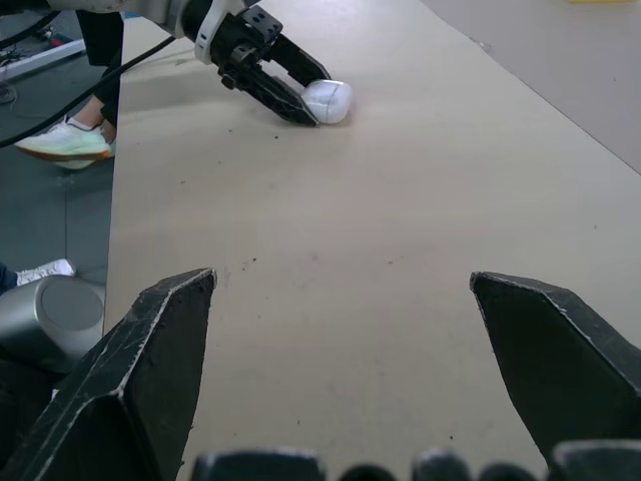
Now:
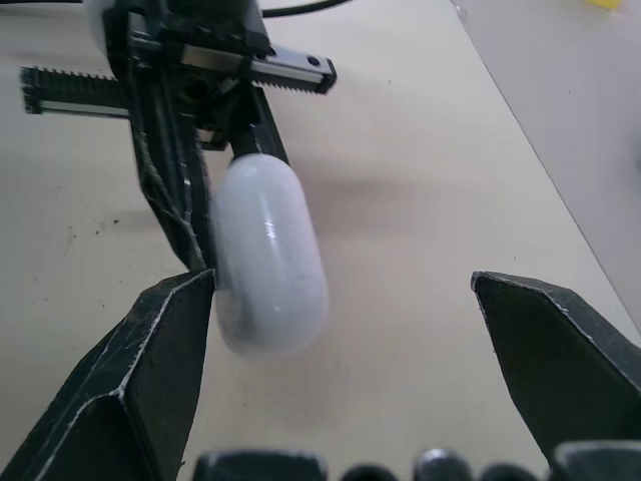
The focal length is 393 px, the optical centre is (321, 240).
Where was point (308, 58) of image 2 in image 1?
moved
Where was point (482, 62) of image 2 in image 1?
[518, 78]
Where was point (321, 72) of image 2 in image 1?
moved
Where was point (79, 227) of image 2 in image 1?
[233, 266]
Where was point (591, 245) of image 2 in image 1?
out of view
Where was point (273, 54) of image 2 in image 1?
moved
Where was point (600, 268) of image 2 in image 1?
out of view
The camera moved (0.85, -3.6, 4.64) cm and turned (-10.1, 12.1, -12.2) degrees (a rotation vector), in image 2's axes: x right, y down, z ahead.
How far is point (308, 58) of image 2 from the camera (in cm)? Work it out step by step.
Match in image 1: it moved, so can't triangulate
Depth: about 15.0 cm
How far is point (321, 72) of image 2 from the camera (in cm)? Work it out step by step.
Match in image 1: it moved, so can't triangulate
Depth: about 15.1 cm
